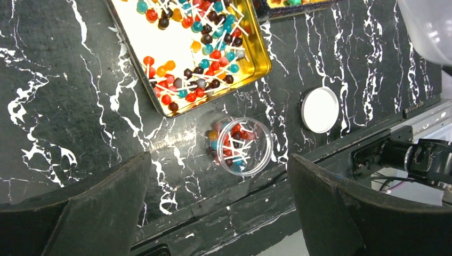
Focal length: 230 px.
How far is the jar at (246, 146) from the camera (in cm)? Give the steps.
Actual size ≈ 9.9 cm
Edges: (208, 144), (272, 148)
Apparent size = √((272 − 208)² + (148 − 144)²) = 64 px
Depth = focal length × actual size / apparent size = 230 × 9.9 / 64 = 35.6 cm
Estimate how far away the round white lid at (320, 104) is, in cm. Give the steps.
Actual size ≈ 8.5 cm
Edges: (320, 88), (320, 133)
Apparent size = 133 − 88 = 45 px
Depth = focal length × actual size / apparent size = 230 × 8.5 / 45 = 43.4 cm
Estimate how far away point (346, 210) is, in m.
0.081
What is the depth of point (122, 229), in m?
0.108
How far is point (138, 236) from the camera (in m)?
0.346
